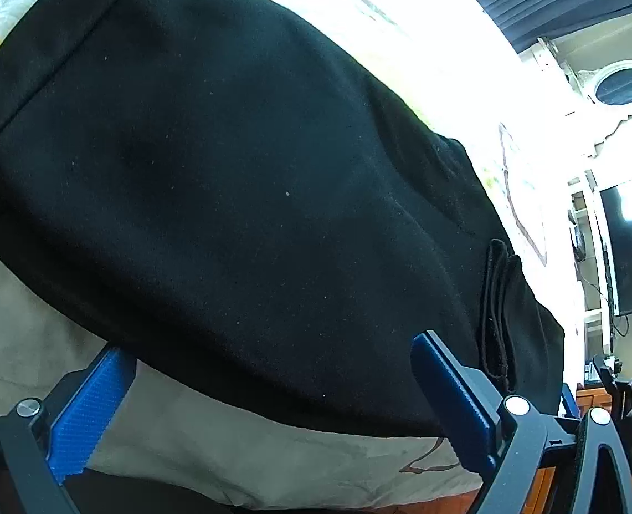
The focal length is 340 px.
[request] whether the point at (x=497, y=100) is farther from the viewer than the point at (x=515, y=343)
[reply] yes
[request] Next: the point at (x=464, y=446) or the point at (x=388, y=493), which is closer to the camera?
[reply] the point at (x=464, y=446)
[request] which of the point at (x=416, y=38) and the point at (x=196, y=17) does the camera see from farther away
[reply] the point at (x=416, y=38)
[request] Let me know the depth of the point at (x=342, y=179). No need to be exact.
[reply] about 153 mm
[request] Find the distance between the point at (x=342, y=179) and the point at (x=497, y=100). No need to be exact.
[reply] about 579 mm
